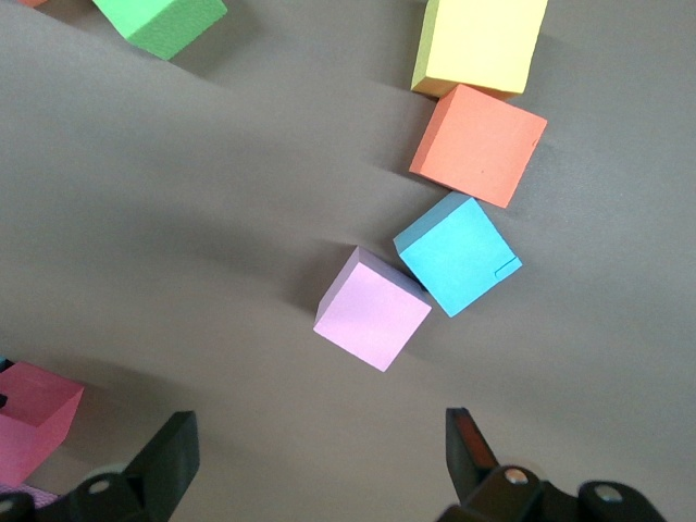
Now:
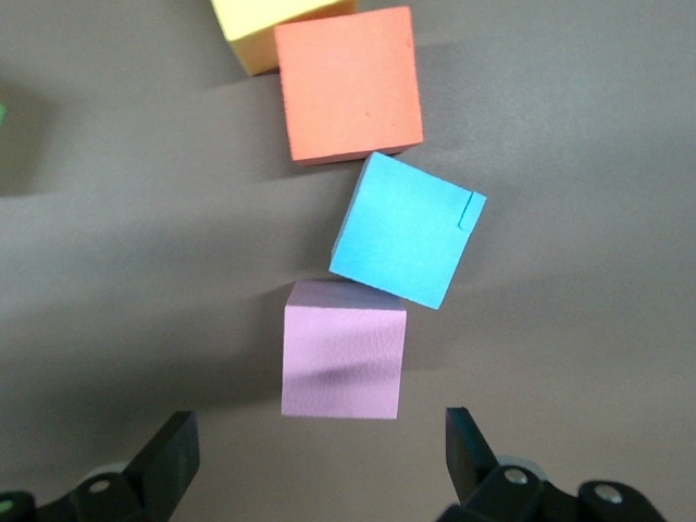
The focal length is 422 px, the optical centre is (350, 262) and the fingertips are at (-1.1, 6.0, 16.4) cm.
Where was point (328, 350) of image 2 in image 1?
[368, 305]
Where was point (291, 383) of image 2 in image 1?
[330, 313]
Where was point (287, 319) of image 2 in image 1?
[355, 271]
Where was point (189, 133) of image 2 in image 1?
[344, 103]
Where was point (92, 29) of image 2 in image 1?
out of view
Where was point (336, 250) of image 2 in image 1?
[411, 245]
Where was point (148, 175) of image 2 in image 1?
[298, 115]
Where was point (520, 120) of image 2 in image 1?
[566, 223]
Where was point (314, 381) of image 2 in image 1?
[346, 320]
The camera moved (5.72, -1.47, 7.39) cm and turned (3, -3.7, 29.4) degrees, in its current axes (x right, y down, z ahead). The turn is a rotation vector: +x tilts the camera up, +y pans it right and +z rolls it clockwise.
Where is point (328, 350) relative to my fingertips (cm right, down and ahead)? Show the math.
In image 1: (368, 305)
Lens distortion: small
Corrected for the turn = (368, 305) rotated by (-3, 3.7, -29.4) degrees = (419, 305)
Disparity in x = 419 - 328 = 91 px
Pixels from centre = 419 - 350 = 69 px
Depth = (focal length · move right - pixels from centre · move ahead) / disparity = (422 · 5.72 - 69 · 7.39) / 91 = (2413.84 - 509.91) / 91 = 1903.93 / 91 = 20.9 cm
Right of the camera = (x - centre x) · depth / focal length = (328 - 350) · 20.9 / 422 = -1.1 cm
Down from the camera = (y - centre y) · depth / focal length = (350 - 262) · 20.9 / 422 = 4.4 cm
Offset = (right, down, depth) - fingertips = (-1.1, 4.4, 20.9) - (-1.1, 6.0, 16.4) = (0.0, -1.6, 4.5) cm
Is that point where the fingertips would close? no
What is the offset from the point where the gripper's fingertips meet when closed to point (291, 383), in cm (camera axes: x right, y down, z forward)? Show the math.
In image 1: (330, 313)
Lens distortion: small
Corrected for the turn = (330, 313) rotated by (-3, 3.7, -29.4) degrees = (389, 331)
Disparity in x = 389 - 291 = 98 px
Pixels from centre = 389 - 350 = 39 px
Depth = (focal length · move right - pixels from centre · move ahead) / disparity = (422 · 5.72 - 39 · 7.39) / 98 = (2413.84 - 288.21) / 98 = 2125.63 / 98 = 21.7 cm
Right of the camera = (x - centre x) · depth / focal length = (291 - 350) · 21.7 / 422 = -3.0 cm
Down from the camera = (y - centre y) · depth / focal length = (383 - 262) · 21.7 / 422 = 6.2 cm
Offset = (right, down, depth) - fingertips = (-3.0, 6.2, 21.7) - (-1.1, 6.0, 16.4) = (-1.9, 0.2, 5.3) cm
Is that point where the fingertips would close? no
